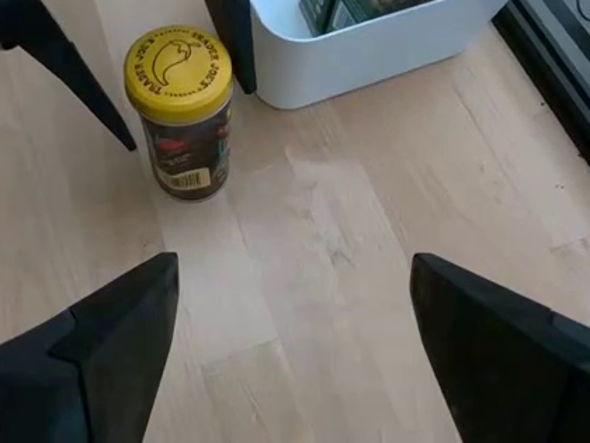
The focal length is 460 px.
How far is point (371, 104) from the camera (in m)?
0.330
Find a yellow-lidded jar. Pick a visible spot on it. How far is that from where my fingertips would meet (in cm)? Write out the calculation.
Where the fingertips would meet: at (297, 269), depth ≈ 10.9 cm
Yellow-lidded jar: at (180, 76), depth ≈ 19.8 cm
Ahead = object depth − fingertip depth = 19.8 − 10.9 = 8.9 cm
Right of the fingertips ≈ -4.2 cm
Down from the fingertips ≈ -6.8 cm
Total distance = √(ahead² + right² + down²) = √(8.9² + (-4.2)² + (-6.8)²) = 12.0 cm
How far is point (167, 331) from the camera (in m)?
0.095
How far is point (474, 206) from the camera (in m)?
0.304
